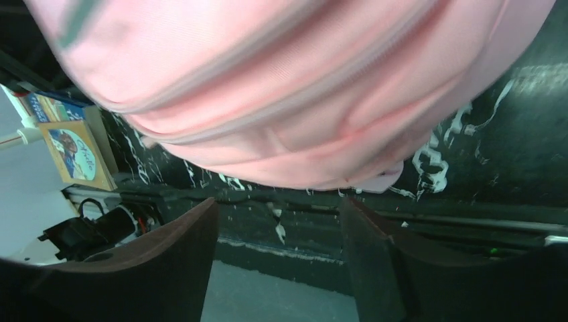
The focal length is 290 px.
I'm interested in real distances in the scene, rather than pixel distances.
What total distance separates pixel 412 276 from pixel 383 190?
0.704 feet

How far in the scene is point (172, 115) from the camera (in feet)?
0.58

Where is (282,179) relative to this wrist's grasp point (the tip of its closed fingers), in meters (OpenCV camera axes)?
(0.007, -0.007, 0.045)

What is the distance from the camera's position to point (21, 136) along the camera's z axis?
600 millimetres

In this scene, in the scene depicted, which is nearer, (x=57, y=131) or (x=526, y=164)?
(x=526, y=164)

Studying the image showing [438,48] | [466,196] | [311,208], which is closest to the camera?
[438,48]

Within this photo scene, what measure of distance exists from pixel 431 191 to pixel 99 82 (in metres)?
0.26

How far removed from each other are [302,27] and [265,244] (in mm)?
341

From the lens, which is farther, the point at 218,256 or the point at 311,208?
the point at 218,256

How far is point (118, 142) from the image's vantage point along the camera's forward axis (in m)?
0.50

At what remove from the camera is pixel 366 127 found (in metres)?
0.15

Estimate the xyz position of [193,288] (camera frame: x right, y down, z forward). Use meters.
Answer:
(-0.033, 0.045, 0.106)

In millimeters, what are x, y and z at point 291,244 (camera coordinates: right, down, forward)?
(9, 105, 379)

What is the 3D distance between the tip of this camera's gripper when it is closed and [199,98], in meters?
0.07

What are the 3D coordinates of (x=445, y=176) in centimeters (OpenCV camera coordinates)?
(13.2, 1.0, 23.7)

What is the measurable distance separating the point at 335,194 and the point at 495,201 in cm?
13.8

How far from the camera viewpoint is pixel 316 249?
35.7 cm

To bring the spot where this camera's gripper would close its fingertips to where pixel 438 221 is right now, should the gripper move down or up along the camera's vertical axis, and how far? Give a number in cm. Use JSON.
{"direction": "down", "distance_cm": 3.4}

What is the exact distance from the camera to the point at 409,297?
0.07 meters

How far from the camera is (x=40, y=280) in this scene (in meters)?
0.04

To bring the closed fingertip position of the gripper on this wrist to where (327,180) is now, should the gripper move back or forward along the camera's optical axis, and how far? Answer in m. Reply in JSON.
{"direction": "forward", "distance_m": 0.034}

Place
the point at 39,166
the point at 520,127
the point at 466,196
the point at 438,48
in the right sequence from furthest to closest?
the point at 39,166 > the point at 466,196 > the point at 520,127 > the point at 438,48

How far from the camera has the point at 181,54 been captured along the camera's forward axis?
0.14 m

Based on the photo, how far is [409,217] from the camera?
27.1 centimetres

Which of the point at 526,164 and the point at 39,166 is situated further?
the point at 39,166

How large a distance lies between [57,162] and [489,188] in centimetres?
73.0

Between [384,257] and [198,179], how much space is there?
369 millimetres
